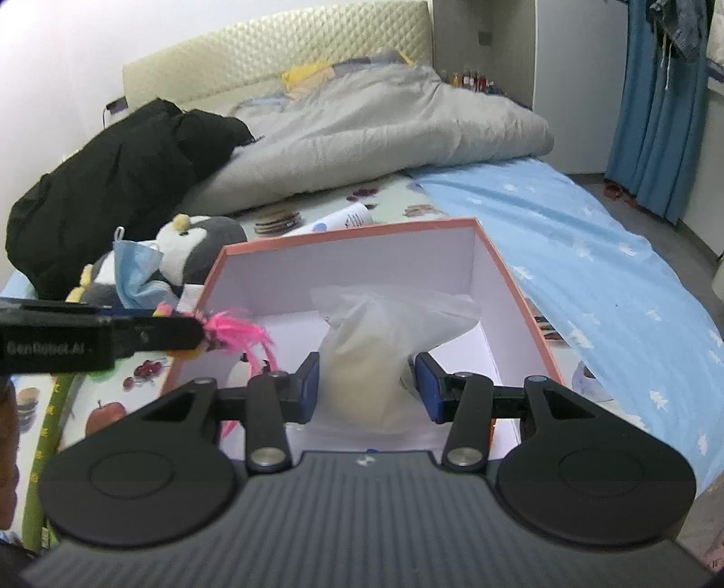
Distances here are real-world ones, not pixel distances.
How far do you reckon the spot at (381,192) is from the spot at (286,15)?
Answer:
They're about 147.2 cm apart.
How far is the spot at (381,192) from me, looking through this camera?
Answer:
I'd say 67.7 cm.
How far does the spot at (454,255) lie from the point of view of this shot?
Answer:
Close to 39.8 cm.
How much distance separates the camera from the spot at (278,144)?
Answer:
Close to 64.7 cm.
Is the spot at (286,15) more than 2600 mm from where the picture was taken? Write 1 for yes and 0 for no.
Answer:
0
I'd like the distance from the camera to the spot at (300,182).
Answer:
That's 63.1 cm.
